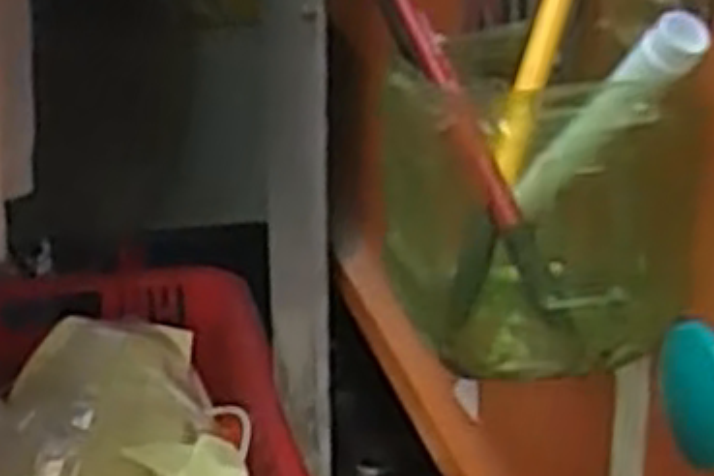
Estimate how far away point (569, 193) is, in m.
0.366
